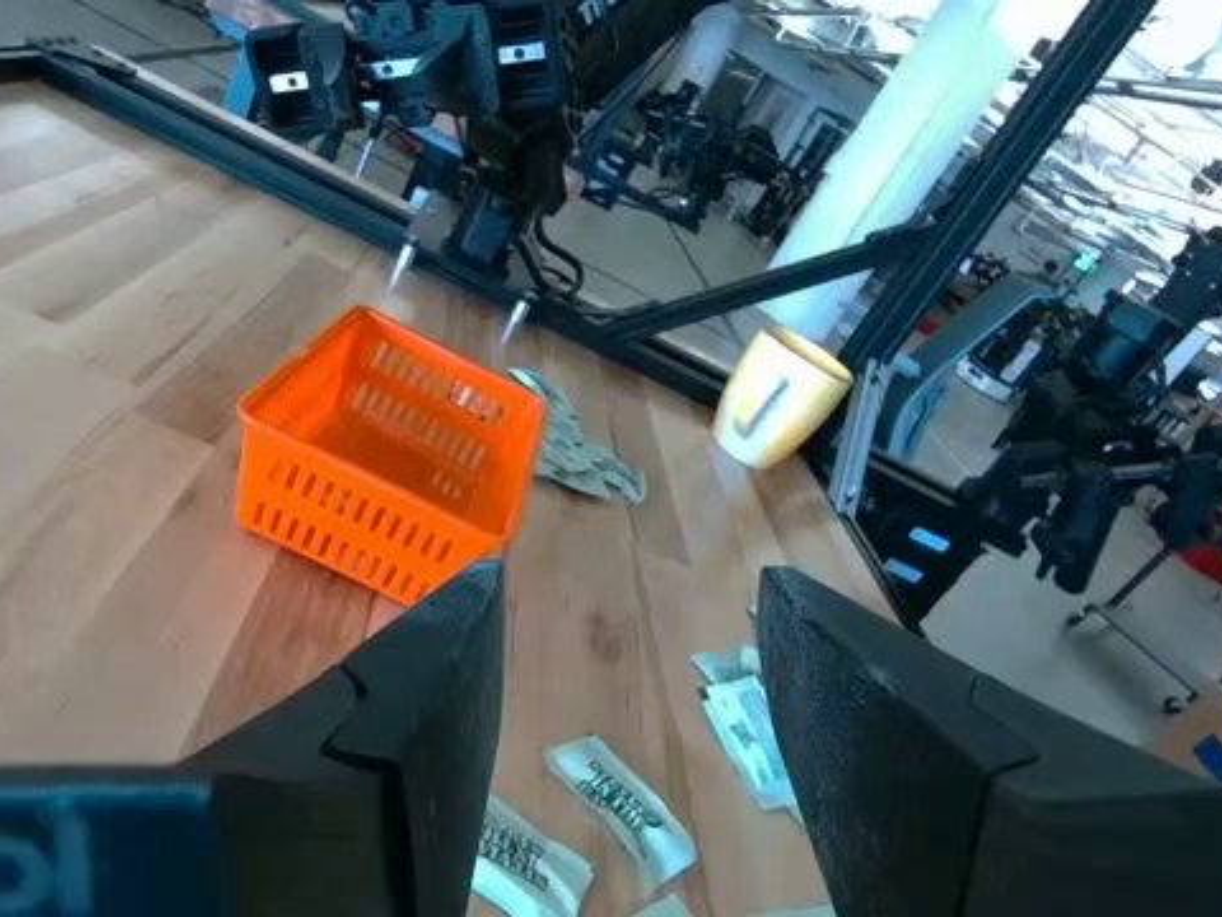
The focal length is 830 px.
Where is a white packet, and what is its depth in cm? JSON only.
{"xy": [581, 762], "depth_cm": 31.7}
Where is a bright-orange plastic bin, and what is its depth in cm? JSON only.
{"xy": [390, 444], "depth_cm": 44.0}
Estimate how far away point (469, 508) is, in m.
0.424
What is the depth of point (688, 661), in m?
0.413
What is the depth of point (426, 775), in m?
0.069
